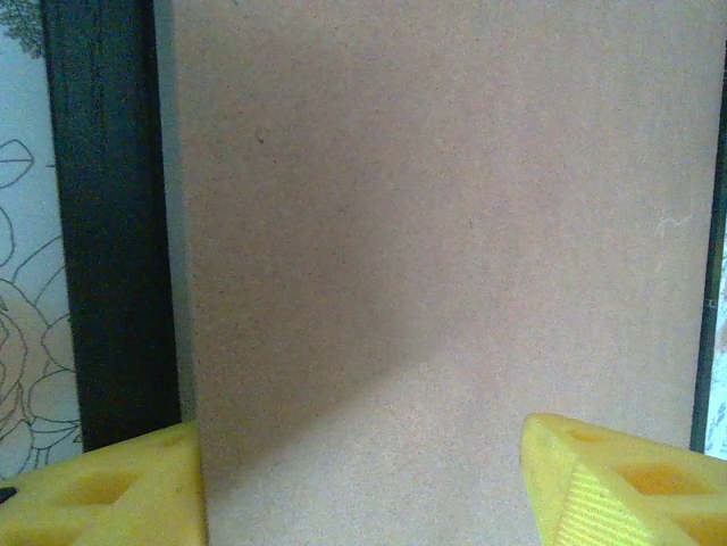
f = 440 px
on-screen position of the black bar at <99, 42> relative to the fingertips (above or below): above
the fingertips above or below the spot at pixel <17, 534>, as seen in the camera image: above
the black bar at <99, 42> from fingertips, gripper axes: left 0.055 m, up 0.075 m, forward 0.029 m
